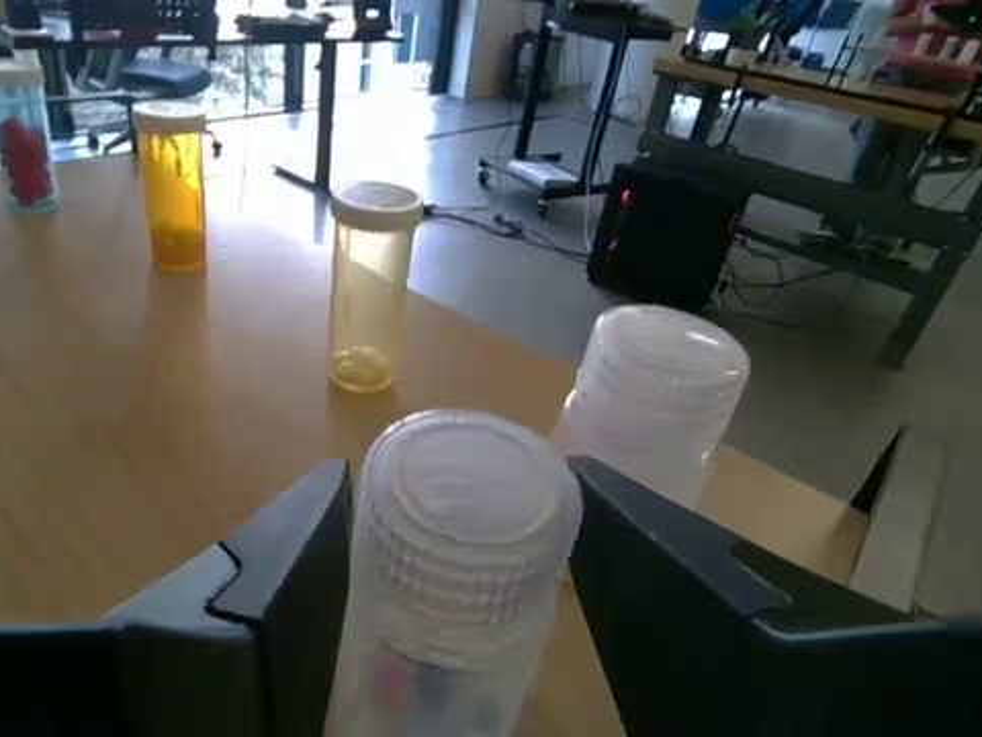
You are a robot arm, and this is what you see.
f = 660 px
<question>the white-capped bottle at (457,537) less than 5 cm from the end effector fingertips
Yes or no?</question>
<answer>Yes.</answer>
